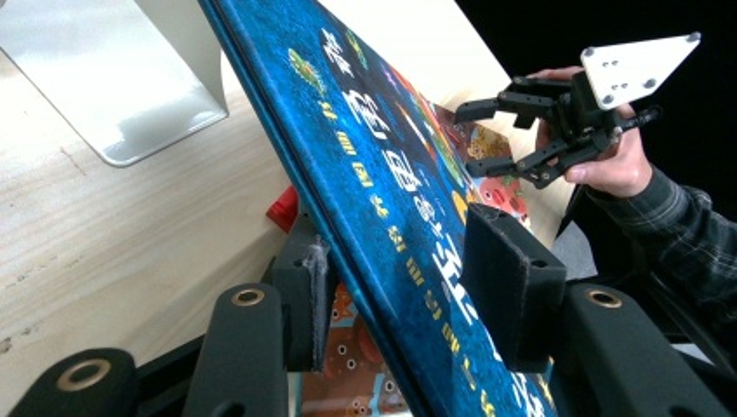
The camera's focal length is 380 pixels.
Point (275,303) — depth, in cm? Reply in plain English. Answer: In this image, the depth of point (275,303) is roughly 6.5 cm.
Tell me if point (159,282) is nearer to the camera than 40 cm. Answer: Yes.
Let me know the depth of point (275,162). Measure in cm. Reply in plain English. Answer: The range from the camera to point (275,162) is 27.9 cm.
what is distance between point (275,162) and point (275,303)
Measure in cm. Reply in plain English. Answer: The 3D distance between point (275,162) and point (275,303) comes to 22.6 cm.
